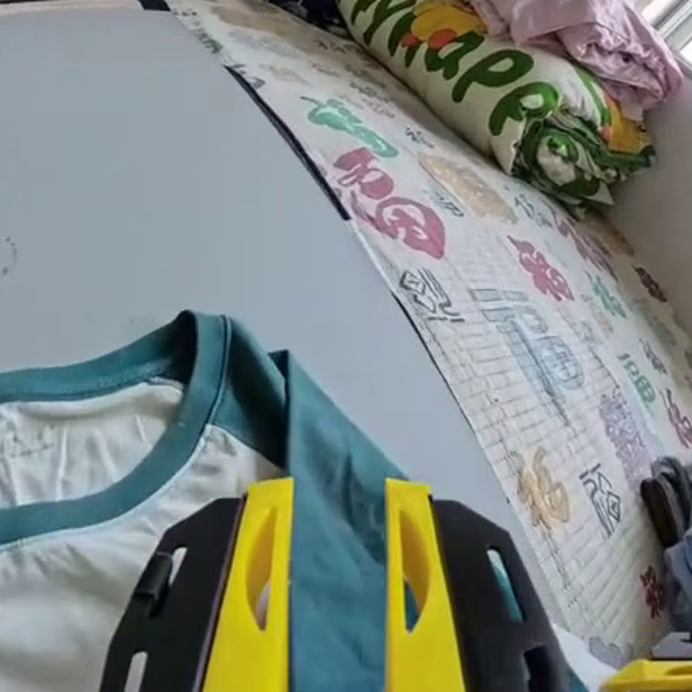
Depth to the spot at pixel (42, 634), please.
6.6 inches
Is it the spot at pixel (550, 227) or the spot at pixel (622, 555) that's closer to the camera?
the spot at pixel (622, 555)
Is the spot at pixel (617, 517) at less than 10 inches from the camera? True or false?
false
